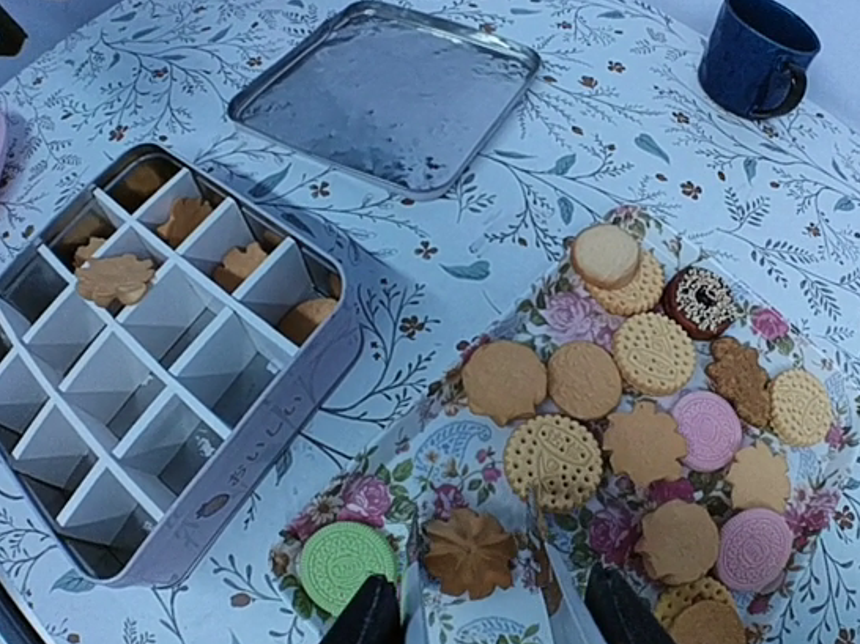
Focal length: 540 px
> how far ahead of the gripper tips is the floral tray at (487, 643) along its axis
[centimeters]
6.9 cm
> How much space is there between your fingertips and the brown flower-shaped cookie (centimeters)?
14.4 cm
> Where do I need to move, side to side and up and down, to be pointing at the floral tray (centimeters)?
left by 0.1 cm, down by 13.5 cm
